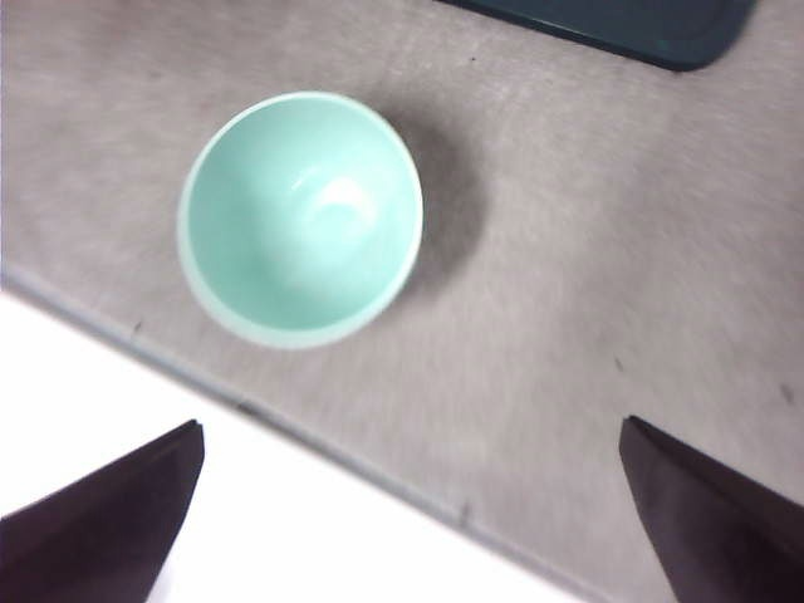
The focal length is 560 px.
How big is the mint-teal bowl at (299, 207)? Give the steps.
True size ≈ 13.3 cm
Opposite edges: (299, 92), (299, 347)
Apparent size = 347 − 92 = 255 px
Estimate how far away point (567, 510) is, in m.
0.28
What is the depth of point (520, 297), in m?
0.29
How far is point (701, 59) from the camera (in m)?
0.28
